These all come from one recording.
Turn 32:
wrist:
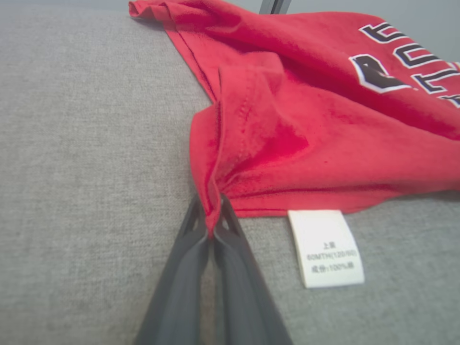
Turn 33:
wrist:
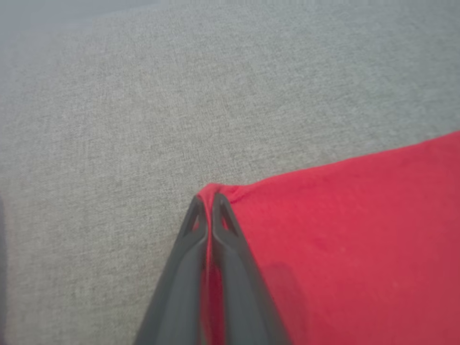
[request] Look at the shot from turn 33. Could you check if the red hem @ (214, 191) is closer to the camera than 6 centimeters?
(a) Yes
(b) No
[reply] b
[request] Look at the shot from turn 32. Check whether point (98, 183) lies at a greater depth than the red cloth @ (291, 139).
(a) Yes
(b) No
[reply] b
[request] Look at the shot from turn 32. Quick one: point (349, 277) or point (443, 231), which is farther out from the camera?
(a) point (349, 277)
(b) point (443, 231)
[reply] b
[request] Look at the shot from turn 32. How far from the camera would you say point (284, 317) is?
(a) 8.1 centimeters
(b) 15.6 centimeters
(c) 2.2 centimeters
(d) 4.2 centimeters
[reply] a
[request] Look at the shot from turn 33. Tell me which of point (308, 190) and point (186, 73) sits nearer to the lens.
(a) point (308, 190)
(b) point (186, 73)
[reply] a
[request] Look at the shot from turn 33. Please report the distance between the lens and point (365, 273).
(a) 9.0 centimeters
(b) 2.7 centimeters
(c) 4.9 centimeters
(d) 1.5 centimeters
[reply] a
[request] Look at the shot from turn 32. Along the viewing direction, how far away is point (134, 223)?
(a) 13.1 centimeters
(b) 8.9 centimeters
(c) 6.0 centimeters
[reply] b
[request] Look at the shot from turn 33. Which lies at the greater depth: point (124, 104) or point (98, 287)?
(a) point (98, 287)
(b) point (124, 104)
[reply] b
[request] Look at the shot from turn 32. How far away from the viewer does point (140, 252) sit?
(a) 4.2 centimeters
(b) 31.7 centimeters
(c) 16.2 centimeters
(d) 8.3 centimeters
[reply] d
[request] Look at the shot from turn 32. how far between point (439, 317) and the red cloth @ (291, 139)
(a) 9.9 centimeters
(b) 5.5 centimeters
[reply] a
